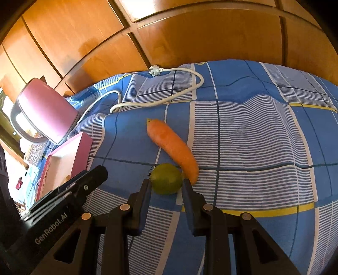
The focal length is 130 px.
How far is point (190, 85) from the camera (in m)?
0.224
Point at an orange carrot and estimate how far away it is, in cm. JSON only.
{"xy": [173, 146], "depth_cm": 14.5}
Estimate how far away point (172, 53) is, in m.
0.270
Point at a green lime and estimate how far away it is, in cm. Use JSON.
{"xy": [167, 179], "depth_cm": 12.0}
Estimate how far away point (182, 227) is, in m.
0.112
